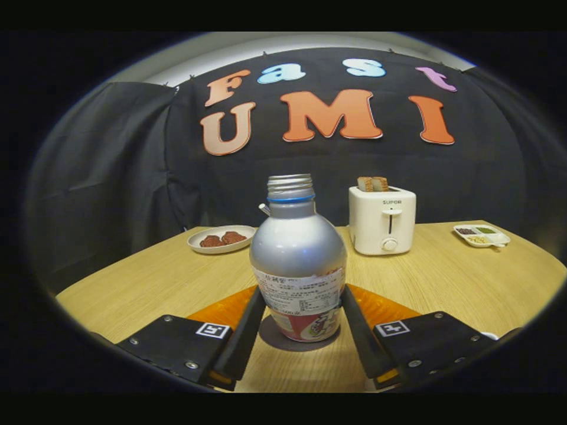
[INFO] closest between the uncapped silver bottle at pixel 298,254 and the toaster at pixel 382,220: the uncapped silver bottle
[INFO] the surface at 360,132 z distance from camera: 25.1 in
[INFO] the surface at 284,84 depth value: 27.4 in
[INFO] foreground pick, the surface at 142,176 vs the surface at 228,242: the surface at 228,242
